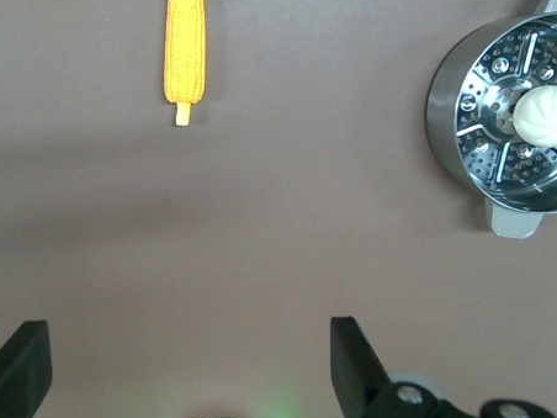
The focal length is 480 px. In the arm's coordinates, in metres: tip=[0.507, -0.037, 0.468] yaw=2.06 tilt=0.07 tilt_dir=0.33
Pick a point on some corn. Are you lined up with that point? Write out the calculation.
Corn: at (186, 38)
Going straight down, the gripper lands at: (215, 129)
Error right in the picture ≈ -0.031 m
Error up in the picture ≈ 0.114 m
Picture right, in the arm's axes = (cos(yaw), sin(yaw)) = (cos(2.06), sin(2.06)) = (-0.470, 0.883)
Picture up, in the arm's axes = (-sin(yaw), cos(yaw)) = (-0.883, -0.470)
Move = error right × picture right + error up × picture up = -0.031 × (-0.470, 0.883) + 0.114 × (-0.883, -0.470) = (-0.086, -0.081) m
Target = tip + move = (0.507, -0.037) + (-0.086, -0.081) = (0.421, -0.118) m
Distance to move = √((-0.086)² + (-0.081)²) = 0.118 m
Lined up (within 0.02 m)? 0.118 ≥ 0.02, so no
